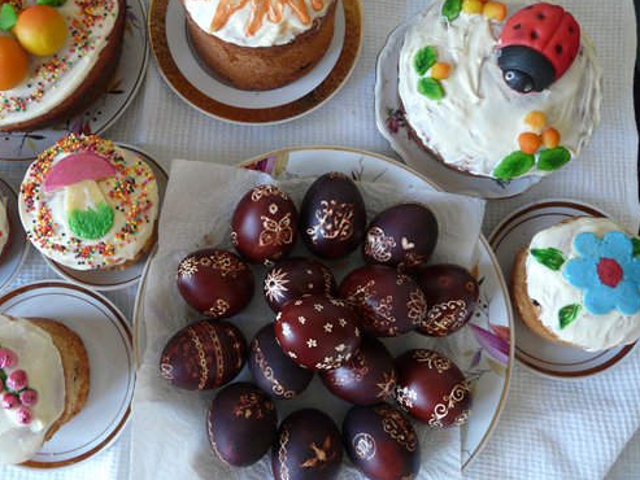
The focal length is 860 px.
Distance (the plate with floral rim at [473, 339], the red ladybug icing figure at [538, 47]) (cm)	19.1
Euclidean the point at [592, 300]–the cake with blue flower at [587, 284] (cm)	1.0
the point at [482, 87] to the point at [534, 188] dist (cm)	12.1
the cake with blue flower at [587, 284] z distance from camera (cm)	54.5
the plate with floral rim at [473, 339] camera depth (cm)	56.6
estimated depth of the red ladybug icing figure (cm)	51.9
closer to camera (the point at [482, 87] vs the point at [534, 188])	point at [482, 87]
